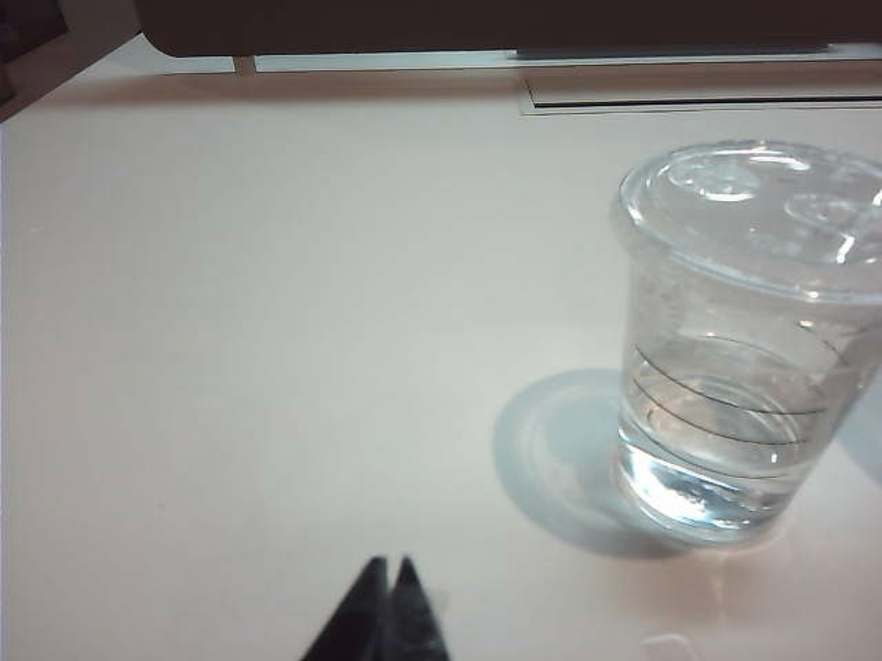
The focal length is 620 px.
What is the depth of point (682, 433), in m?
0.21
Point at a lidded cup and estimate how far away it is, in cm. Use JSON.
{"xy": [746, 344], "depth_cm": 17.1}
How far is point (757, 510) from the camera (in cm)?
22.4
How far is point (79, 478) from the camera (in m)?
0.27
